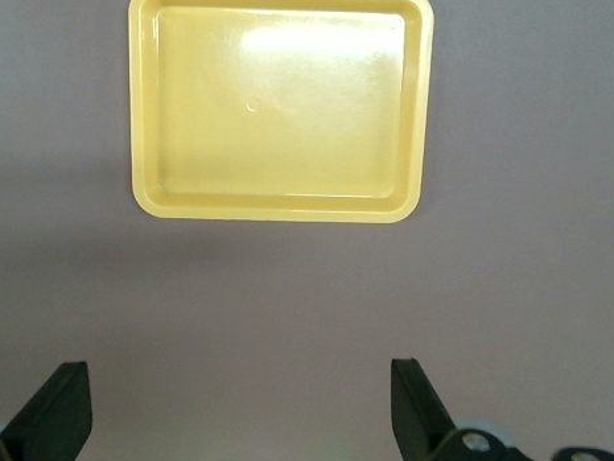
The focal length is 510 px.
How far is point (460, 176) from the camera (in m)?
0.613
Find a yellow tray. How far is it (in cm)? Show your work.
Pixel: (279, 94)
Opposite edges: (131, 97), (425, 105)
Apparent size = √((425 - 131)² + (105 - 97)²) = 294 px
Actual size ≈ 33.0 cm
Distance from the camera = focal length · actual size / apparent size = 510 · 33.0 / 294 = 57.2 cm
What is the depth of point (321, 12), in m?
0.580
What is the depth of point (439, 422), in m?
0.114
